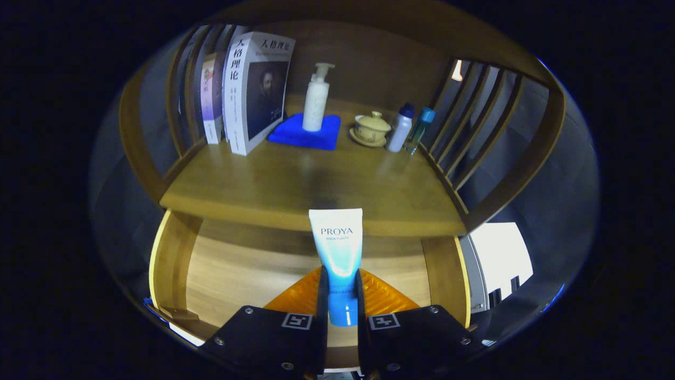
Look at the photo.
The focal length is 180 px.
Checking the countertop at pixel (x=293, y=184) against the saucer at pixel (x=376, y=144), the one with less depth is the countertop.
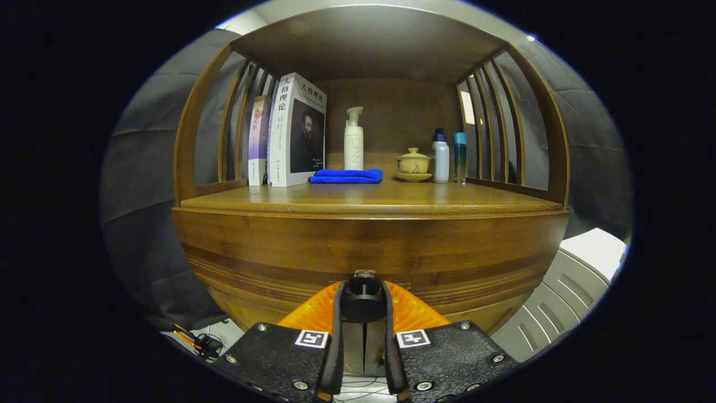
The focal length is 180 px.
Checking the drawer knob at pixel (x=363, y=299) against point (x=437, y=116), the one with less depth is the drawer knob at pixel (x=363, y=299).
